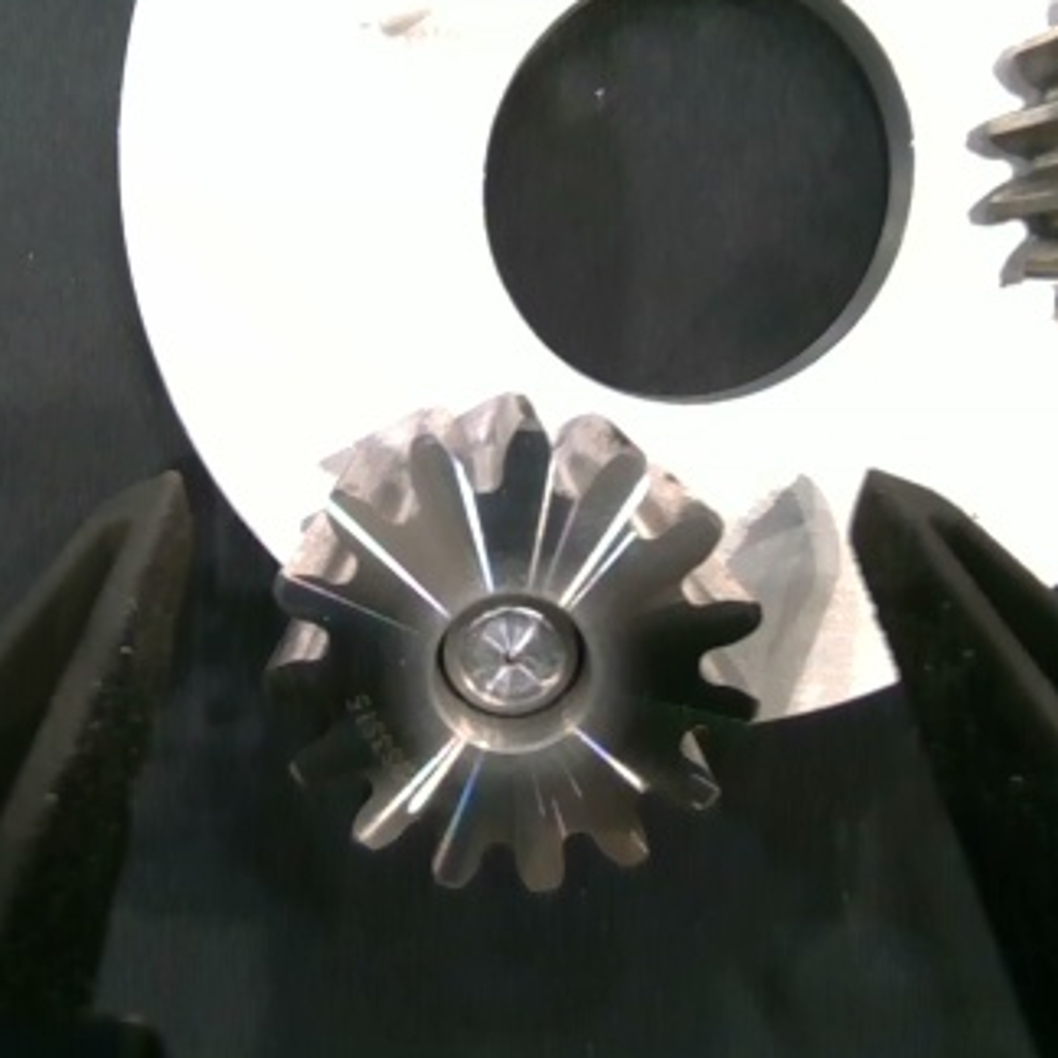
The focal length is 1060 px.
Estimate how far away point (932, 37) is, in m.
0.115
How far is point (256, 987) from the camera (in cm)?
16.0
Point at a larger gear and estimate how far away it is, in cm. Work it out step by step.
Position in the image: (504, 671)
Edges: (501, 844), (532, 408)
Span in the image = sqrt((532 - 501)^2 + (844 - 408)^2) = 437 px
Physical span: about 4.5 cm
Depth = focal length * physical span / span in the image = 1060 * 4.5 / 437 = 10.9 cm
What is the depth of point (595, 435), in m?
0.109
